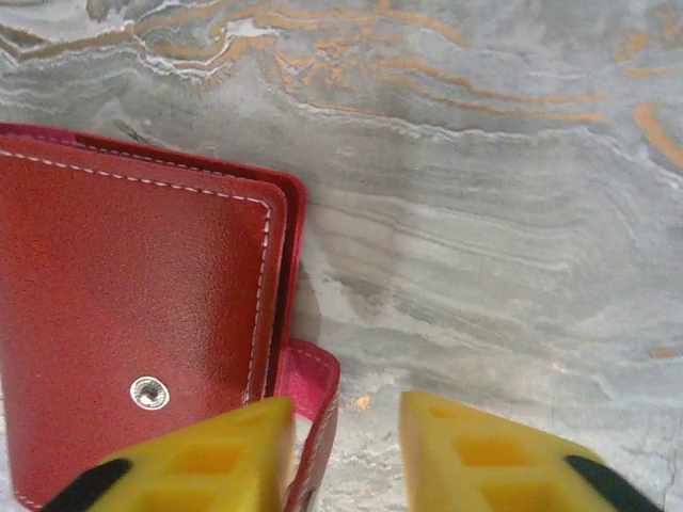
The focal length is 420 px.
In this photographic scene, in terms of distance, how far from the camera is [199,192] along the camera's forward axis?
0.080 meters

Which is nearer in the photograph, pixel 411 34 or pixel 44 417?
pixel 411 34

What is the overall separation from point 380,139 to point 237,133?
0.032 m

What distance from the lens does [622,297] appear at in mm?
85

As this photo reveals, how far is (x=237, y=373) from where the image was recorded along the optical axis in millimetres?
92

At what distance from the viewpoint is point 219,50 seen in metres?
0.088

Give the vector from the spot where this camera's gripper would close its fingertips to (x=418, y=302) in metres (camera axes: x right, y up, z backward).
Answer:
(0.016, 0.025, -0.002)

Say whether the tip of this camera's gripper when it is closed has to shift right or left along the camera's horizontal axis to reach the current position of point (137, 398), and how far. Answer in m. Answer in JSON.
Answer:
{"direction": "left", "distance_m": 0.050}

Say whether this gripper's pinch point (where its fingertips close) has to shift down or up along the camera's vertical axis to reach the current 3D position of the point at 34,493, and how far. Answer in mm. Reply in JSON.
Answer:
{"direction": "down", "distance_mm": 32}

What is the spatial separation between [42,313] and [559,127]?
0.117 metres

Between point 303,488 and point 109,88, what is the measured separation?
3.88 inches

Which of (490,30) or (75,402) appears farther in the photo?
(75,402)

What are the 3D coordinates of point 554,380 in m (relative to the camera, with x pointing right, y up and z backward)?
(0.048, -0.028, -0.094)

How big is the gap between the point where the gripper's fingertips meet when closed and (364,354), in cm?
1.5

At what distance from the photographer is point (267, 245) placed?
0.270 ft

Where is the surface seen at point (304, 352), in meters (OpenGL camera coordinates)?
(-0.009, -0.024, -0.102)

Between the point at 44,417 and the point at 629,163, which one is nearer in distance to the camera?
the point at 629,163

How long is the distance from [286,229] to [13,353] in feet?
0.246

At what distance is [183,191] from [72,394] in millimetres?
62

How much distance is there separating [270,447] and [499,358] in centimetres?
5.5

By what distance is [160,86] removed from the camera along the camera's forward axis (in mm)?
93

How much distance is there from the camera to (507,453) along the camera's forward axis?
7.0cm

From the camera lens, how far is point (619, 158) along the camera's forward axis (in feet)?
0.255

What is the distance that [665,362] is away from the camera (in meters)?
0.087

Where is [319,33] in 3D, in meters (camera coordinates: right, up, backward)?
(-0.005, 0.045, -0.083)
